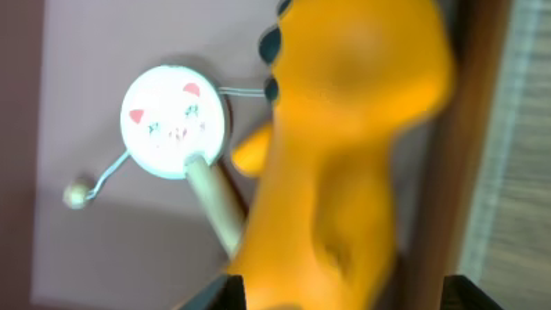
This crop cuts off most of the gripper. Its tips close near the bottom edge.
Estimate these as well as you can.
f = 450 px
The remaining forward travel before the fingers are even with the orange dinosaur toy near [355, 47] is 3 inches.
